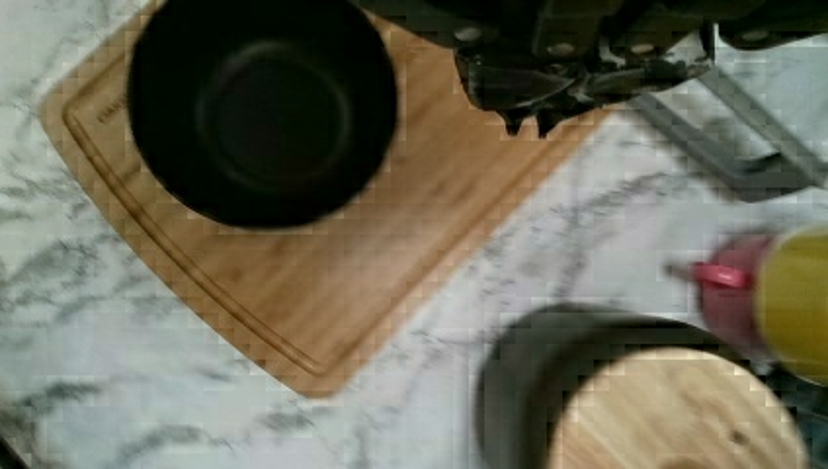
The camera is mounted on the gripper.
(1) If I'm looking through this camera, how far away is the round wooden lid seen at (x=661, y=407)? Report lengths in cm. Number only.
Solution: 32.4
